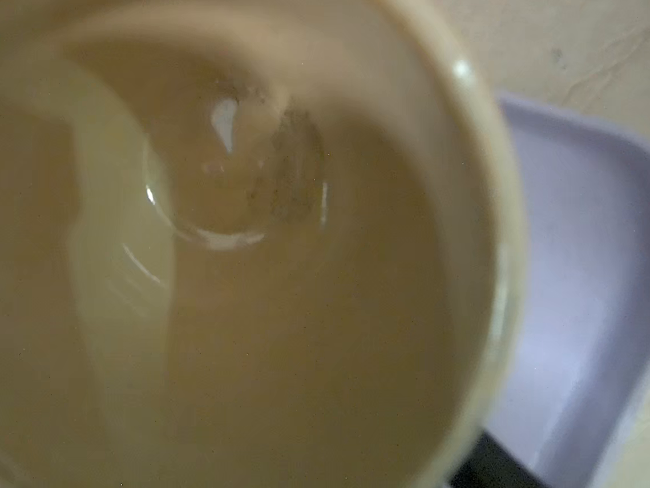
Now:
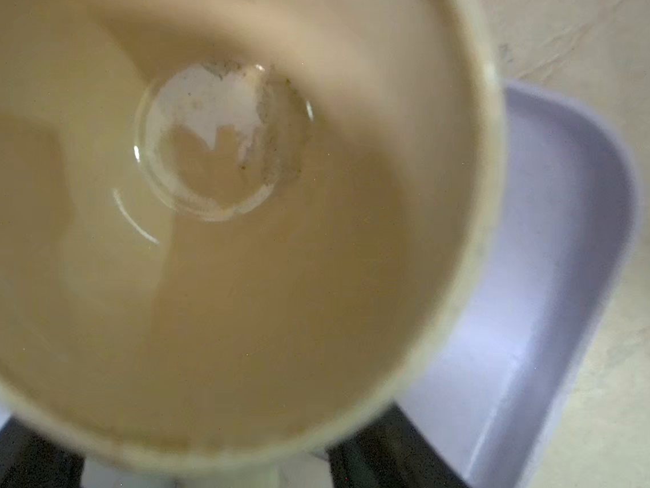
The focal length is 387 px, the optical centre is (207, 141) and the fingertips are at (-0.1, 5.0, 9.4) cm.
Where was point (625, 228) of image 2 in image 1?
out of view
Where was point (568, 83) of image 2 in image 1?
[629, 92]
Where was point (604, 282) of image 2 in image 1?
out of view
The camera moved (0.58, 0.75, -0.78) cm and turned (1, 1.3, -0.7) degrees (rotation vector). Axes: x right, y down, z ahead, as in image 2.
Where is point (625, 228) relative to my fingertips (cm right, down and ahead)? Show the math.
Same point in image 1: out of view, so can't triangulate
Depth ≈ 11.7 cm
Right of the camera = (x − centre x) × depth ÷ focal length = (625 − 207) × 11.7 ÷ 387 = 12.6 cm
Down from the camera = (y − centre y) × depth ÷ focal length = (228 − 141) × 11.7 ÷ 387 = 2.6 cm
From the fingertips = (right, down, depth) − fingertips = (12.6, 2.6, 11.7) − (-0.1, 5.0, 9.4) = (12.7, -2.4, 2.3) cm
Would closing now pinch that exact spot? no
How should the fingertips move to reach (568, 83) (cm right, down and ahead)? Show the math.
Same point in image 1: (629, 92)
Lens distortion: small
With the camera's turn undone = (629, 92) rotated by (-1, -1.3, 0.7) degrees = (610, 105)
Disparity in x = 610 − 568 = 42 px
Pixels from centre = 610 − 207 = 403 px
Depth = (focal length × move right − pixels from centre × move ahead) ÷ disparity = (387 × 0.58 − 403 × (-0.78)) ÷ 42 = (224.46 − (-314.34)) ÷ 42 = 538.8 ÷ 42 = 12.8 cm
Right of the camera = (x − centre x) × depth ÷ focal length = (568 − 207) × 12.8 ÷ 387 = 11.9 cm
Down from the camera = (y − centre y) × depth ÷ focal length = (83 − 141) × 12.8 ÷ 387 = -1.9 cm
From the fingertips = (right, down, depth) − fingertips = (11.9, -1.9, 12.8) − (-0.1, 5.0, 9.4) = (12.0, -6.9, 3.4) cm
Would closing now pinch that exact spot? no
